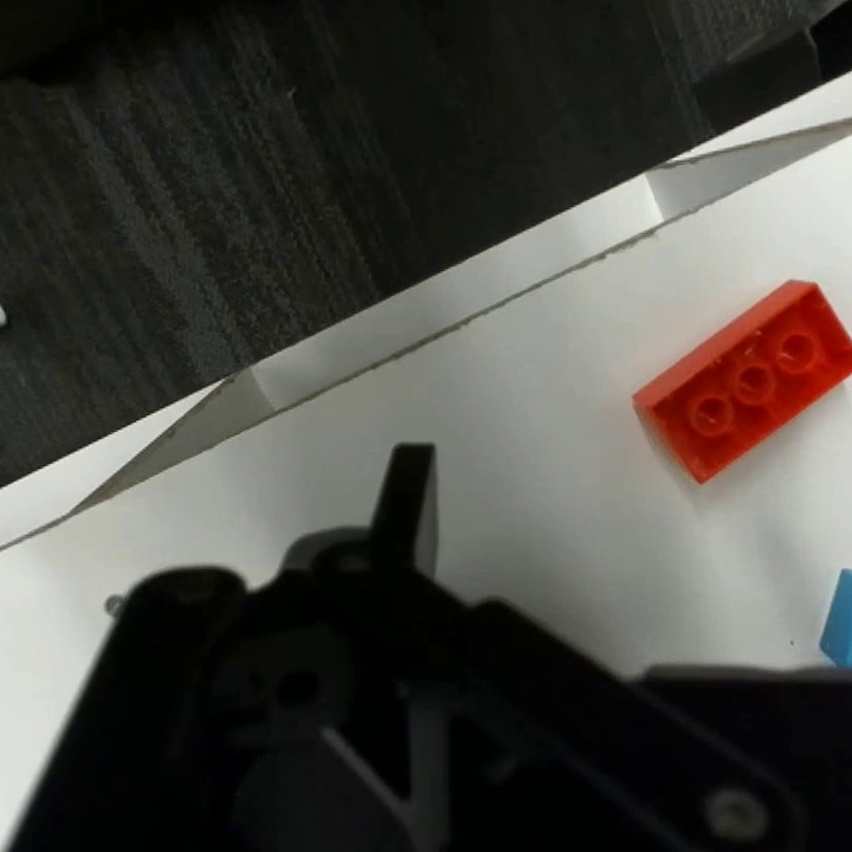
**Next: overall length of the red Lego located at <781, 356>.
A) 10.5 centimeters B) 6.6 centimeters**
B

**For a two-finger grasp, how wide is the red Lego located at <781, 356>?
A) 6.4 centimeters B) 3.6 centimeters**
B

